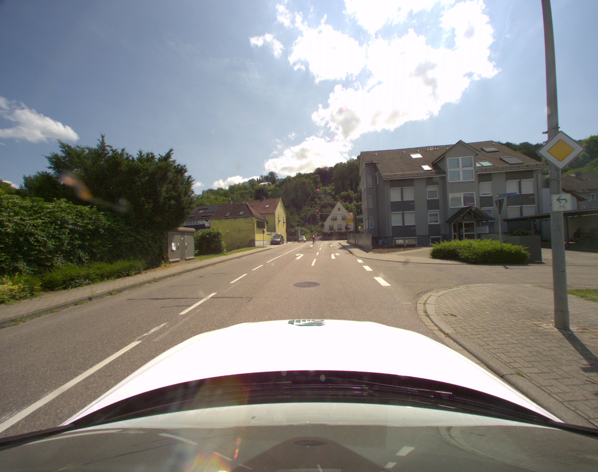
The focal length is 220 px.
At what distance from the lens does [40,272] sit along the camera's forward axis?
7.14 metres

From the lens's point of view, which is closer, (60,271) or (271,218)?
(60,271)

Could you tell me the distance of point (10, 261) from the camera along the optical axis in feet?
20.6

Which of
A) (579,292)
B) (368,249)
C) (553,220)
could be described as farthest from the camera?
(553,220)

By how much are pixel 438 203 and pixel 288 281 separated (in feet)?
72.8

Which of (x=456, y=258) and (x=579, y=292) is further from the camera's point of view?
(x=456, y=258)

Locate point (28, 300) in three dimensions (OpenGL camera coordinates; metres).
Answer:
(-7.54, -1.78, -6.14)

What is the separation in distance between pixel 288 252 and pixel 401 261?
1142 centimetres

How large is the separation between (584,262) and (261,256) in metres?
17.7

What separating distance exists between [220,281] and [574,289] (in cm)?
1006

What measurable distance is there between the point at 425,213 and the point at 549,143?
22.6 meters

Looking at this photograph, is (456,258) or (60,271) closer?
(60,271)

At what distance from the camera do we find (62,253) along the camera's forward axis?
7788 millimetres

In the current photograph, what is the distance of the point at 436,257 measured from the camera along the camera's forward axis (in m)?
13.1

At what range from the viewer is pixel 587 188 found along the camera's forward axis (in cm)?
3490

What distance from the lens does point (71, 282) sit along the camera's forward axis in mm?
7471

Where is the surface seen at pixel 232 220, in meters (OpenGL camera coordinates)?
(-11.21, 2.16, -35.39)

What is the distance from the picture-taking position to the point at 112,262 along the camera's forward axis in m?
9.59

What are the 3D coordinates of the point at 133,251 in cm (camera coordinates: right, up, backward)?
(-811, -79, -1072)

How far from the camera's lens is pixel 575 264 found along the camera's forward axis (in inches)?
375

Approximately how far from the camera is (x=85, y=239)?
332 inches

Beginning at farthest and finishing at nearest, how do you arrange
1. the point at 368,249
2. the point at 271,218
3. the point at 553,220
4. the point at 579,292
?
the point at 271,218 > the point at 553,220 > the point at 368,249 > the point at 579,292

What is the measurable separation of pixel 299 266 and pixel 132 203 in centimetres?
822
